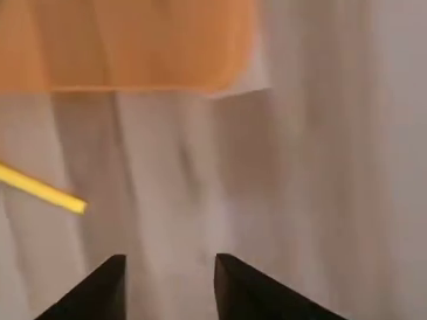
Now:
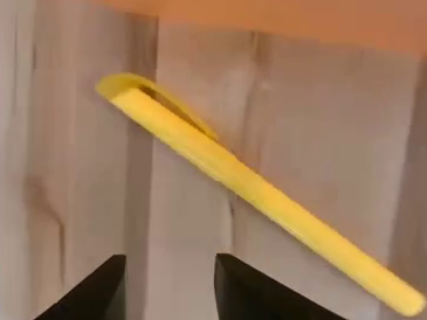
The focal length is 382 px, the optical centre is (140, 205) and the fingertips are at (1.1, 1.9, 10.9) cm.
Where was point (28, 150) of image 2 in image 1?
out of view
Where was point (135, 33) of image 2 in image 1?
out of view
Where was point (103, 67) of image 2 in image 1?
out of view
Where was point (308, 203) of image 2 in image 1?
[28, 173]
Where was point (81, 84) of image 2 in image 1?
out of view
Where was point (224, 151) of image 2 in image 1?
out of view
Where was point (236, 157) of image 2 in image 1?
out of view
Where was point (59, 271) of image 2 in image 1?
out of view
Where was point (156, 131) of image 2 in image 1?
out of view
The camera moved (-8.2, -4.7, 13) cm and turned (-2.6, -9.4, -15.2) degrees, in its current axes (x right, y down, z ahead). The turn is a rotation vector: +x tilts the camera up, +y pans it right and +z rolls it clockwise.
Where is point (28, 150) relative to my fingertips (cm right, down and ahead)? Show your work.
In image 1: out of view, so can't triangulate
Depth by eye ≈ 18.8 cm
Right of the camera = (x - centre x) · depth / focal length = (28 - 140) · 18.8 / 382 = -5.5 cm
Down from the camera = (y - centre y) · depth / focal length = (150 - 205) · 18.8 / 382 = -2.7 cm
From the fingertips = (right, down, depth) - fingertips = (-5.5, -2.7, 18.8) - (1.1, 1.9, 10.9) = (-6.6, -4.6, 7.9) cm
Between the fingers? no
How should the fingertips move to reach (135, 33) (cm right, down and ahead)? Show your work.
In image 1: out of view, so can't triangulate
Depth by eye ≈ 15.4 cm
Right of the camera = (x - centre x) · depth / focal length = (135 - 140) · 15.4 / 382 = -0.2 cm
Down from the camera = (y - centre y) · depth / focal length = (33 - 205) · 15.4 / 382 = -6.9 cm
From the fingertips = (right, down, depth) - fingertips = (-0.2, -6.9, 15.4) - (1.1, 1.9, 10.9) = (-1.3, -8.8, 4.5) cm
Between the fingers? no
